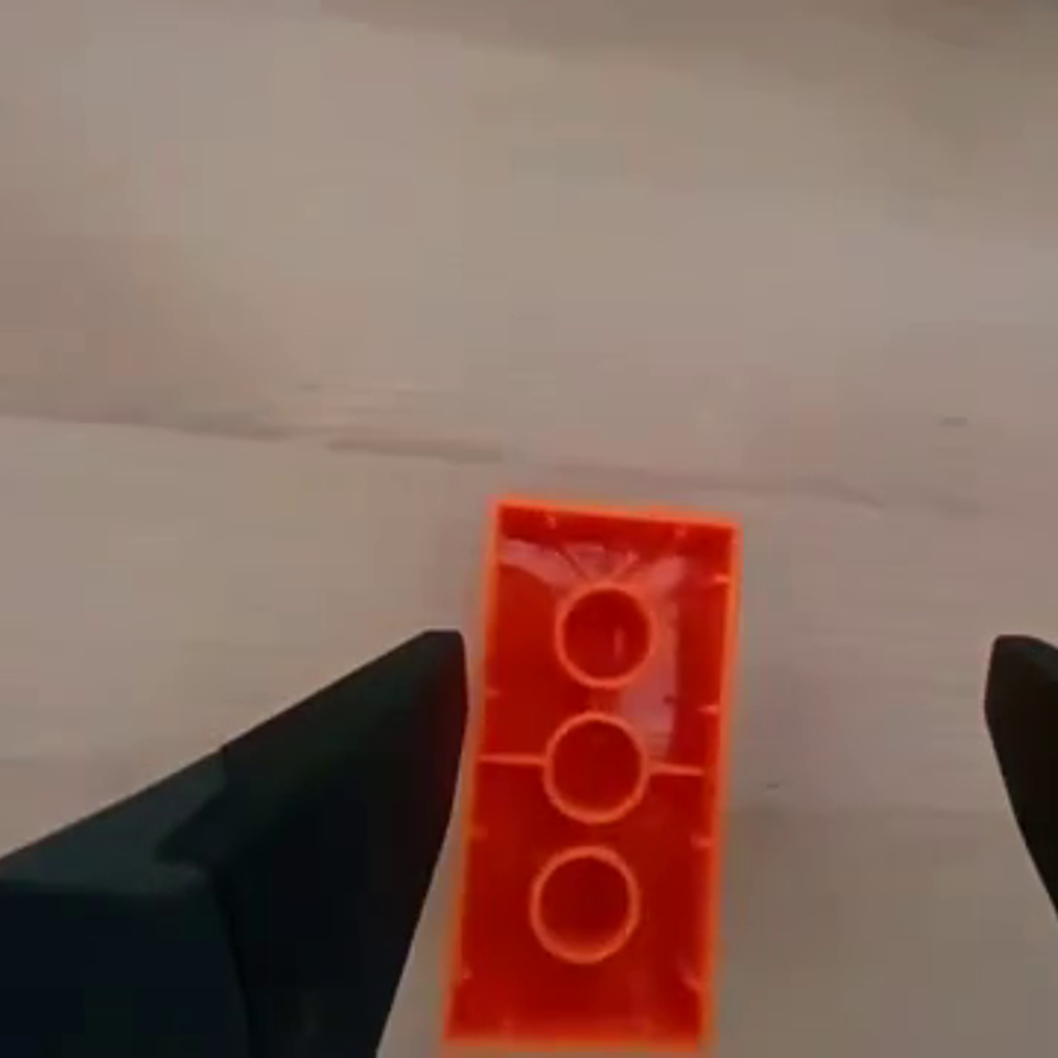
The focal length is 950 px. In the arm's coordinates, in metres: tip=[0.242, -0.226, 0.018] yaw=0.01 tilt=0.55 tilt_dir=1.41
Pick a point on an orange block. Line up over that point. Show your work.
Orange block: pixel (601, 739)
Where the gripper would land: (724, 683)
Offset right in the image ≈ -0.015 m
Offset up in the image ≈ -0.007 m
Image right, in the arm's axes = (cos(yaw), sin(yaw)) = (cos(0.01), sin(0.01)) = (1.000, 0.010)
Image up, in the arm's axes = (-sin(yaw), cos(yaw)) = (-0.010, 1.000)
Move = offset right · image right + offset up · image up = -0.015 · (1.000, 0.010) + (-0.007) · (-0.010, 1.000) = (-0.015, -0.007) m
Target = tip + move = (0.242, -0.226) + (-0.015, -0.007) = (0.227, -0.233) m
Distance to move = √((-0.015)² + (-0.007)²) = 0.017 m
Already lined up (within 0.02 m)? 0.017 < 0.02, so yes
